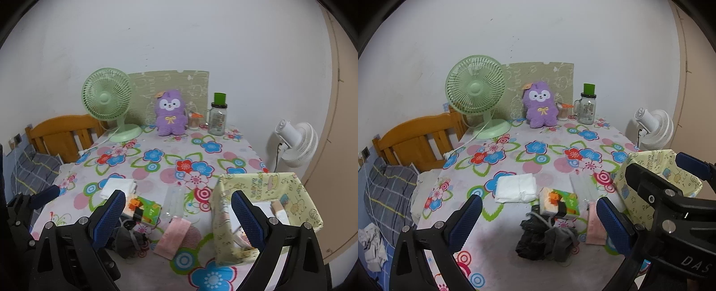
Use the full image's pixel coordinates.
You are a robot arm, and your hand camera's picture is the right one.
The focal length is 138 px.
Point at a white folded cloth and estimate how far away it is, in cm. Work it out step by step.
Location: (515, 188)
Edges: (493, 191), (537, 187)
Apparent size = √((537 − 493)² + (191 − 187)²) = 44 px
Physical size ≈ 9.5 cm
Depth = focal length × physical size ÷ apparent size = 138 × 9.5 ÷ 44 = 29.8 cm
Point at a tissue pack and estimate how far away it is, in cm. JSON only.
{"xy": [558, 202], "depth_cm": 23.0}
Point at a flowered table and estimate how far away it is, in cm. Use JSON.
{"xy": [537, 139], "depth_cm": 50.1}
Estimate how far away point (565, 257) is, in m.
0.164
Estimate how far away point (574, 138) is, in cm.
50.4
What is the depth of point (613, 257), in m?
0.166
